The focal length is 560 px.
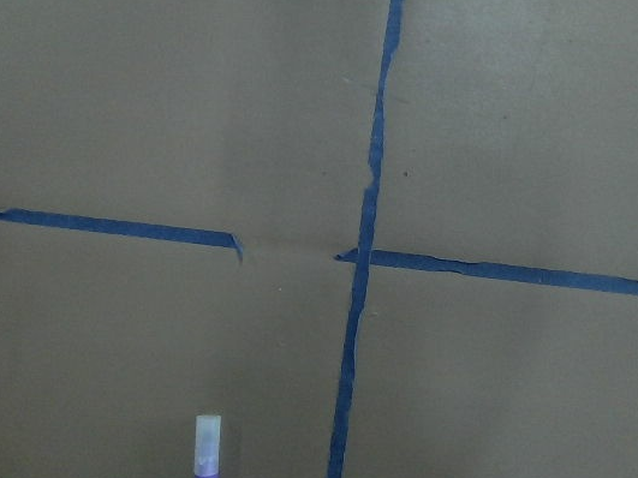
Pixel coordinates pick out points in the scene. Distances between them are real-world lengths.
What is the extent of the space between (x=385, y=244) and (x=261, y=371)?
4.63 inches

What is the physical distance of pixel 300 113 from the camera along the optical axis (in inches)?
15.05

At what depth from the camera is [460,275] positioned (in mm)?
356

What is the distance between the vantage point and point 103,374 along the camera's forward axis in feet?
1.27

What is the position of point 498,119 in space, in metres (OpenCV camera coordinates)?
(0.118, -0.079, 0.361)

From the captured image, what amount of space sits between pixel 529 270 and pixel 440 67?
14.7 centimetres

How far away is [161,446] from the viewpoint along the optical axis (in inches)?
14.77

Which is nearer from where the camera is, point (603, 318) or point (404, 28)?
point (603, 318)

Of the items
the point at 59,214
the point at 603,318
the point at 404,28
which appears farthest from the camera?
the point at 59,214

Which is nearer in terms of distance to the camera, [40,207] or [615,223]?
[615,223]

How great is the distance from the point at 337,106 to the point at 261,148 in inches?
2.33

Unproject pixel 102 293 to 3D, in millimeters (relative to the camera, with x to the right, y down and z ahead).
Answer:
(-150, 38, 392)

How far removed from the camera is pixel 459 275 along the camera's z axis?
356mm

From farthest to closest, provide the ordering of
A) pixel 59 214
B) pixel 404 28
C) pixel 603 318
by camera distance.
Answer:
pixel 59 214 → pixel 404 28 → pixel 603 318

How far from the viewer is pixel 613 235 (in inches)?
13.52

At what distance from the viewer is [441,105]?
368 millimetres

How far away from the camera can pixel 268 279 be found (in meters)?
0.38

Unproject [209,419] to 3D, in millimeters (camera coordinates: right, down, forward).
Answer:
(-71, 118, 366)

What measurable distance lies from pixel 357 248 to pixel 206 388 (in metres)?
0.14

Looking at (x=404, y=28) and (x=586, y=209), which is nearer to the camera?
(x=586, y=209)

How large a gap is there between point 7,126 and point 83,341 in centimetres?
16.9

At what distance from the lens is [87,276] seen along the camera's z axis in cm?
39.5

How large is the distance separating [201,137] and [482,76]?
0.20m
